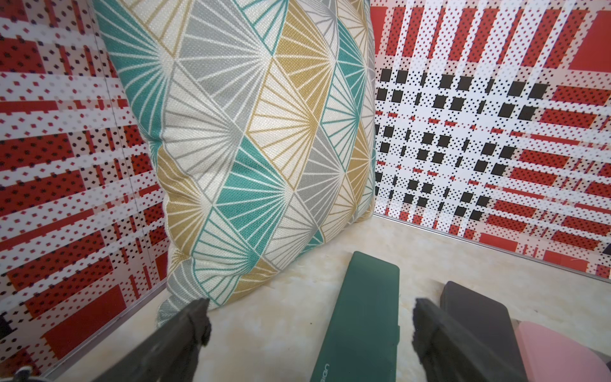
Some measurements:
**Question:** In the direction the gripper is pointing, how far off is the dark green case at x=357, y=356? Round it. Write numbers in words.
**Answer:** five centimetres

**Question:** What move in the plane at right angles to the fingers makes the tool tip face the dark green case head-on? Round it. Write numbers in words.
**Answer:** right: five centimetres, then down: fourteen centimetres

